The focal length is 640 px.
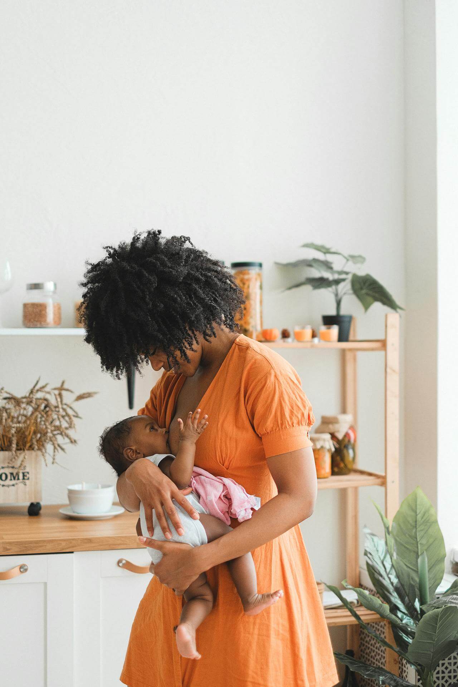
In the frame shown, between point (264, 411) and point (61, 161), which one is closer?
point (264, 411)

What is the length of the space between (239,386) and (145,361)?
24 centimetres

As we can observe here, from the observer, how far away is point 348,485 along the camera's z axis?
8.01ft

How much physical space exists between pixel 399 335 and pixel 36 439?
4.90 ft

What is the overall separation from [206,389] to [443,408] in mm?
1593

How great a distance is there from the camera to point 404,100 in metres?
2.79

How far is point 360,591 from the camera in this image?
2057 mm

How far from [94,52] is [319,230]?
1135 millimetres

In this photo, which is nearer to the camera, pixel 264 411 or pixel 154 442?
pixel 264 411

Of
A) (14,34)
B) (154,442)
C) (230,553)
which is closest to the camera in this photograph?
(230,553)

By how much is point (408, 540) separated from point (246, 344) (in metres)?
1.22

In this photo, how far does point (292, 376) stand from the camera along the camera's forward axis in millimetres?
1208

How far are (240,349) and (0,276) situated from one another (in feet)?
4.39

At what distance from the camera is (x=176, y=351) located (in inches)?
49.2

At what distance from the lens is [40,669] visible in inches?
77.0

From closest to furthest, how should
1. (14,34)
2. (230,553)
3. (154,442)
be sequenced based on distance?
1. (230,553)
2. (154,442)
3. (14,34)

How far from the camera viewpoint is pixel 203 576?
1241 mm

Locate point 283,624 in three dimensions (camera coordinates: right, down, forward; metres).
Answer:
(0.10, 0.53, 1.21)

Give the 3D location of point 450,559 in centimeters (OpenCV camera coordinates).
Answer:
(87, 85, 254)

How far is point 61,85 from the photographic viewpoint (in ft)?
8.09

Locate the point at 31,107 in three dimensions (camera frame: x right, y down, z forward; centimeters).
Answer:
(-75, -89, 244)

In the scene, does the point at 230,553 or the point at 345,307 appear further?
the point at 345,307

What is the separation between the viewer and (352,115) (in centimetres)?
275
